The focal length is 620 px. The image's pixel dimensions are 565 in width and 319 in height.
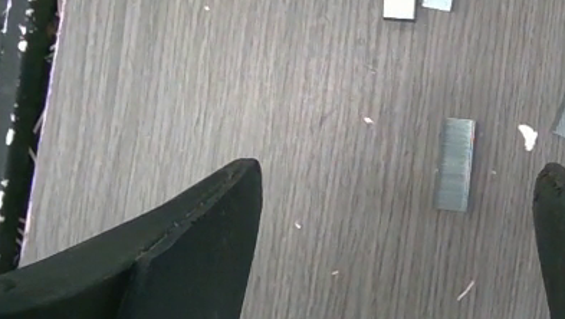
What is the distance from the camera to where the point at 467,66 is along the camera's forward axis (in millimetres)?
234

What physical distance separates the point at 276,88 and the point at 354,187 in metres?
0.050

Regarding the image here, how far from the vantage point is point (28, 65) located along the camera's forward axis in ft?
0.886

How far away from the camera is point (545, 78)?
0.748 feet

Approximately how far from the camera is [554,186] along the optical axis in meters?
0.122

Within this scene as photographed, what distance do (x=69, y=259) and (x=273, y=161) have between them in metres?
0.158

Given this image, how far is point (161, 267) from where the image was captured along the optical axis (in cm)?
9.7

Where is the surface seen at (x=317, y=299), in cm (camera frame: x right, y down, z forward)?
(1.5, 5.4, 25.1)

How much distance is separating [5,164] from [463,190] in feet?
0.594

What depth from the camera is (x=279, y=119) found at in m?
0.250

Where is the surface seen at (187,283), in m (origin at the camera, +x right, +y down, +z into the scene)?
(-0.014, 0.020, 0.108)

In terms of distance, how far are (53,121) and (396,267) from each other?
147mm

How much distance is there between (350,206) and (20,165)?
13.2 cm

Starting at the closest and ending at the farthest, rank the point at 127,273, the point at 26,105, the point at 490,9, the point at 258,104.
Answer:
the point at 127,273 < the point at 490,9 < the point at 258,104 < the point at 26,105

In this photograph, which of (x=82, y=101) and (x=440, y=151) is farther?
(x=82, y=101)

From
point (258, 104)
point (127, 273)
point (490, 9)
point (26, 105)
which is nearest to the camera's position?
point (127, 273)

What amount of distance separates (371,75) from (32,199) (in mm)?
143

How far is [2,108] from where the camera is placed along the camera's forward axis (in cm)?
27.1

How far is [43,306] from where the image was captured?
71 millimetres

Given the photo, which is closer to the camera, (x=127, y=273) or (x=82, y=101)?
(x=127, y=273)

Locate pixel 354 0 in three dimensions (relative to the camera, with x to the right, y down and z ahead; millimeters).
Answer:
(29, -63, 241)

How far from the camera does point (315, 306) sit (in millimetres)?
252
